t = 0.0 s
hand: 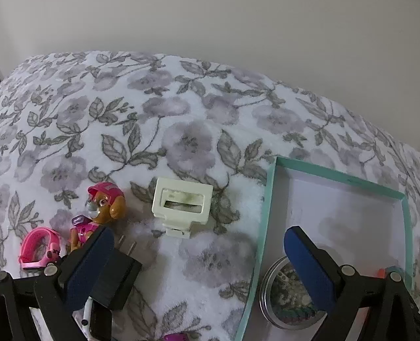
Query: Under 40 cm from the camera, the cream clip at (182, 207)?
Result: Yep.
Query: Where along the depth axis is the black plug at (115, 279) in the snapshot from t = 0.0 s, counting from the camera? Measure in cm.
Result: 13.2 cm.
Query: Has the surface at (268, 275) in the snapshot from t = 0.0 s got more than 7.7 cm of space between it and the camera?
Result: Yep.
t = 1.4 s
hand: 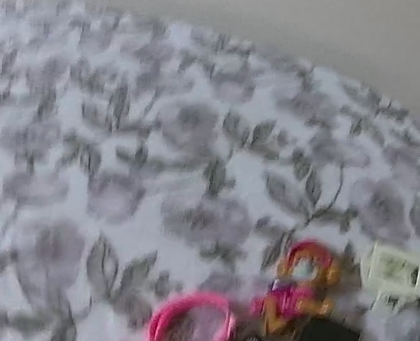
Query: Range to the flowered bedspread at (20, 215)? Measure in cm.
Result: 31.6 cm.
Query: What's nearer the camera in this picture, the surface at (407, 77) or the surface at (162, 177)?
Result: The surface at (162, 177).
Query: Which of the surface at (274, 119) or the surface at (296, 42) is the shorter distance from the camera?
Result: The surface at (274, 119).
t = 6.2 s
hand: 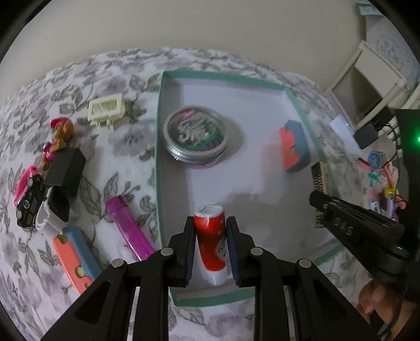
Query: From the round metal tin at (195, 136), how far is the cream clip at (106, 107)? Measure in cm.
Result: 13.3 cm.
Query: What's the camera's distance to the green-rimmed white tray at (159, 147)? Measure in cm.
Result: 15.3 cm.
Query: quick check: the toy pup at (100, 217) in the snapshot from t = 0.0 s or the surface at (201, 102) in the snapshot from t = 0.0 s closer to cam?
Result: The toy pup at (100, 217) in the snapshot from t = 0.0 s.
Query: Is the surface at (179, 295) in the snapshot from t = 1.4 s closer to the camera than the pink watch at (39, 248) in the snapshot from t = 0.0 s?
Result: Nope.
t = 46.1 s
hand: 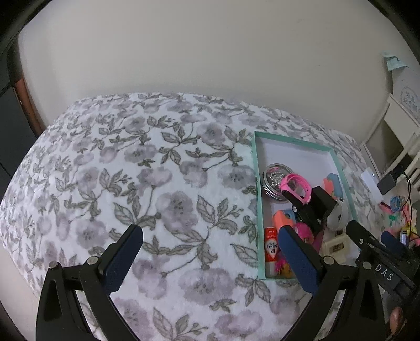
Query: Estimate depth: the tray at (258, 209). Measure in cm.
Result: 24.5 cm.
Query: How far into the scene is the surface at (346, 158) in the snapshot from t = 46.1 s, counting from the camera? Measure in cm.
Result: 36.3 cm.
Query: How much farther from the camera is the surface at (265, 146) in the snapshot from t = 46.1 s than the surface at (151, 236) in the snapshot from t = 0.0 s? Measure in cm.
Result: 17.0 cm.
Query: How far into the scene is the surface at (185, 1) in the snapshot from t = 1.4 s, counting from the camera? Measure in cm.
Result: 55.7 cm.
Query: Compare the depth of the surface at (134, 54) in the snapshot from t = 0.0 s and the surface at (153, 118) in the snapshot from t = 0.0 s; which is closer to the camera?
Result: The surface at (153, 118) in the snapshot from t = 0.0 s.
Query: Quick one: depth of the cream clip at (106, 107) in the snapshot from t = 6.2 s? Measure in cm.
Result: 16.8 cm.
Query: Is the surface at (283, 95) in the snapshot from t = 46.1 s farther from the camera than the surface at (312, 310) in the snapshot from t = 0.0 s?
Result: Yep.
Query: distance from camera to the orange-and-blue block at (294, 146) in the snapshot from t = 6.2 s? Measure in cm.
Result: 18.2 cm.
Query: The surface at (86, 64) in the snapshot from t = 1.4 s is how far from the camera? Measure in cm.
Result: 47.5 cm.
